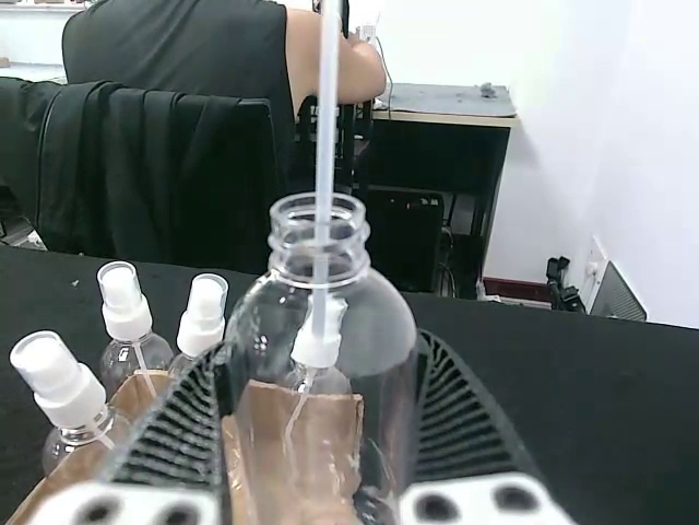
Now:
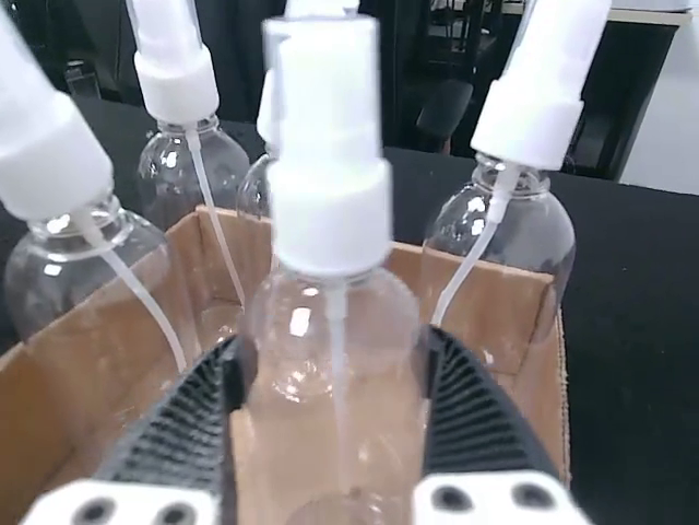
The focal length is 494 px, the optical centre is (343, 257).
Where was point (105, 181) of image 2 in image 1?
[103, 402]
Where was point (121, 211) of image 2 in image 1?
[108, 411]
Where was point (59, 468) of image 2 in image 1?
out of view
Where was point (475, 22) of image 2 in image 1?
[349, 133]
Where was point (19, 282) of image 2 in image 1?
[55, 459]
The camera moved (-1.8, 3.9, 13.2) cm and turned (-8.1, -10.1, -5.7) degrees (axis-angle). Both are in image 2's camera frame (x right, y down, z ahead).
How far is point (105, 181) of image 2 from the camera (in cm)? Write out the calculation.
Match in image 1: (103, 402)
Lens distortion: small
With the camera's turn undone = (103, 402) rotated by (8.1, 10.1, 5.7) degrees = (199, 304)
Disparity in y = 304 − 181 = 123 px
Pixels from centre = 304 − 257 = 47 px
Depth = (focal length × move down − pixels from centre × move ahead) ÷ disparity = (494 × 3.9 − 47 × 13.2) ÷ 123 = (1926.6 − 620.4) ÷ 123 = 1306.2 ÷ 123 = 10.6 cm
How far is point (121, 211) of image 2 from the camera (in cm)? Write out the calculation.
Match in image 1: (108, 411)
Lens distortion: small
With the camera's turn undone = (108, 411) rotated by (8.1, 10.1, 5.7) degrees = (203, 312)
Disparity in y = 312 − 211 = 101 px
Pixels from centre = 312 − 257 = 55 px
Depth = (focal length × move down − pixels from centre × move ahead) ÷ disparity = (494 × 3.9 − 55 × 13.2) ÷ 101 = (1926.6 − 726) ÷ 101 = 1200.6 ÷ 101 = 11.9 cm
